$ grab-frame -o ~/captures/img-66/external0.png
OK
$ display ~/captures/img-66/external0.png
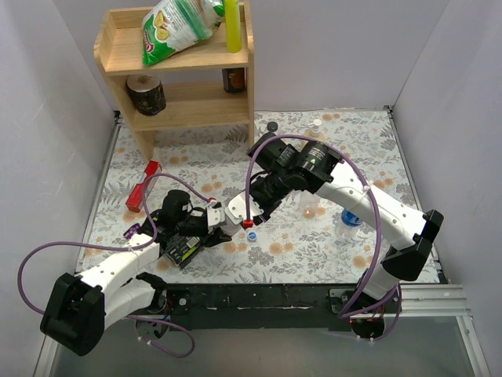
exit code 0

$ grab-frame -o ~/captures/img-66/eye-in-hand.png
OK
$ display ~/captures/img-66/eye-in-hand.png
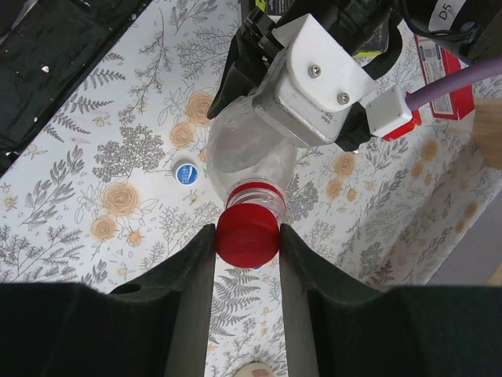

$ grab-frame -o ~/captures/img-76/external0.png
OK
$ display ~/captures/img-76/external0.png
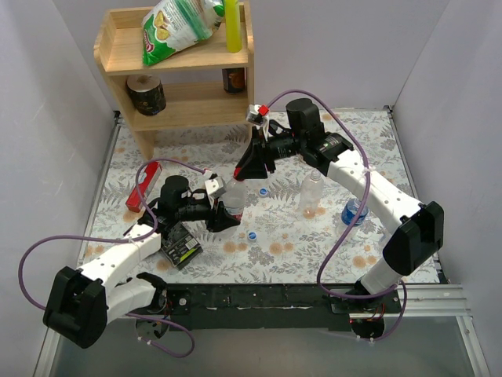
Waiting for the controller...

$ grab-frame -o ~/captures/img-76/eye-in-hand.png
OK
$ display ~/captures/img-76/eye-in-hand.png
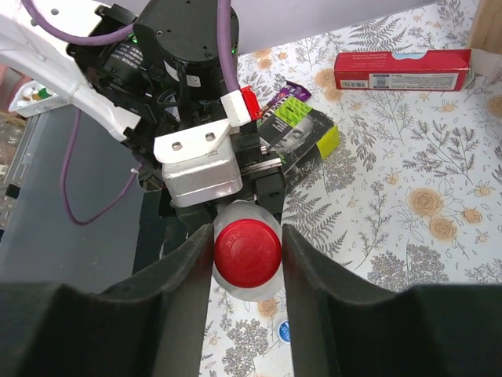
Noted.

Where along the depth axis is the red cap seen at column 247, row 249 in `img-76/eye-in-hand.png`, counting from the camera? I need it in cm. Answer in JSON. {"answer_cm": 13.8}
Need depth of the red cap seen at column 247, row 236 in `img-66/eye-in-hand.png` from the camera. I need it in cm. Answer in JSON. {"answer_cm": 13.7}
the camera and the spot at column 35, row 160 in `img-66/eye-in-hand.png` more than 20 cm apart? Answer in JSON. {"answer": true}
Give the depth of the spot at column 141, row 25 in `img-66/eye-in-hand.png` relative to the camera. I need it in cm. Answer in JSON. {"answer_cm": 32.7}
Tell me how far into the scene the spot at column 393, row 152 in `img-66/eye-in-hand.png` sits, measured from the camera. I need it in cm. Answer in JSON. {"answer_cm": 51.2}
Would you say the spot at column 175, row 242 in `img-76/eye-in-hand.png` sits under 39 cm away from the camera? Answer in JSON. {"answer": false}
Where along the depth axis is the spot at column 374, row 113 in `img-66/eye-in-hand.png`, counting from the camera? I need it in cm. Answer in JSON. {"answer_cm": 14.6}
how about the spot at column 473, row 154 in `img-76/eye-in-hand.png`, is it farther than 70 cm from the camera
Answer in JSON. {"answer": false}
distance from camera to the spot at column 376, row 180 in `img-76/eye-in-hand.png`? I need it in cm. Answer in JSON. {"answer_cm": 44.6}
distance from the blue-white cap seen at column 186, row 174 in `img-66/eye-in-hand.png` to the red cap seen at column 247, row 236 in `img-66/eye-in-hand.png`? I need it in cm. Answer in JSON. {"answer_cm": 25.6}
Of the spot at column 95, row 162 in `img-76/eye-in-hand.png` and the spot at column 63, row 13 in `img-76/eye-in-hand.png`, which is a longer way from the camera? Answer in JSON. {"answer": "spot at column 95, row 162 in `img-76/eye-in-hand.png`"}
